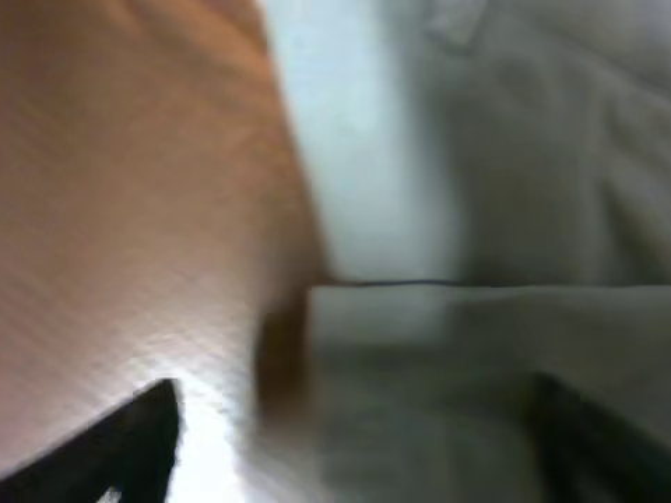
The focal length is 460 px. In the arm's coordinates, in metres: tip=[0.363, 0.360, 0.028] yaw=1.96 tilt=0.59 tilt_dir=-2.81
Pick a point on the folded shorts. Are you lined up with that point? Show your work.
Folded shorts: pixel (580, 182)
Spot straight below the gripper: (347, 390)
Gap right in the picture ≈ 0.072 m
Gap up in the picture ≈ 0.063 m
Picture right, in the arm's axes = (cos(yaw), sin(yaw)) = (cos(1.96), sin(1.96)) = (-0.379, 0.925)
Picture up, in the arm's axes = (-sin(yaw), cos(yaw)) = (-0.925, -0.379)
Move = gap right * picture right + gap up * picture up = 0.072 * (-0.379, 0.925) + 0.063 * (-0.925, -0.379) = (-0.086, 0.043) m
Target = tip + move = (0.363, 0.360) + (-0.086, 0.043) = (0.277, 0.403) m
Distance to move = sqrt((-0.086)^2 + 0.043^2) = 0.096 m
Lined up (within 0.02 m)? 0.096 >= 0.02, so no
